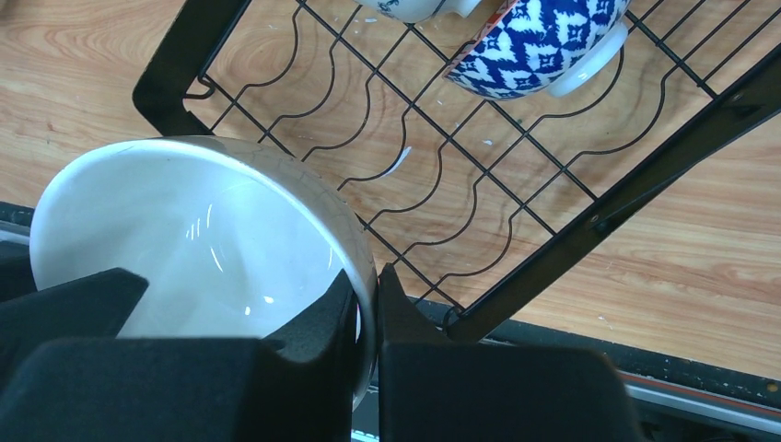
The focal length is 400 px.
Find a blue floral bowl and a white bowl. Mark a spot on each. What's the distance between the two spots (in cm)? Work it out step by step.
Blue floral bowl: pixel (549, 40), depth ≈ 17.5 cm
White bowl: pixel (237, 234), depth ≈ 16.8 cm
Offset in the image plane ≈ 16.0 cm
Depth offset = 17.5 - 16.8 = 0.7 cm
Distance = √(offset in the image plane² + depth offset²) = √(16.0² + 0.7²) = 16.0 cm
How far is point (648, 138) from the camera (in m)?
0.273
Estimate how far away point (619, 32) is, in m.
0.193
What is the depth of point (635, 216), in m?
0.287
